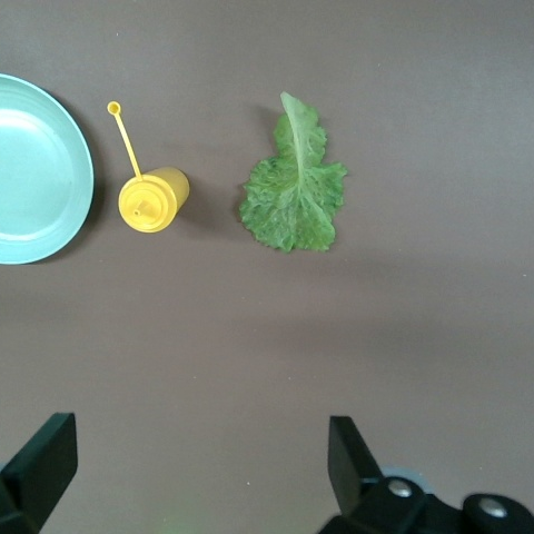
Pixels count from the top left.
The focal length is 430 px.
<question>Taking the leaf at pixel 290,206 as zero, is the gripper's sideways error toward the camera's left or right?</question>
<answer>left</answer>
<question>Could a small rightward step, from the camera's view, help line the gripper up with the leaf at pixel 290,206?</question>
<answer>yes</answer>
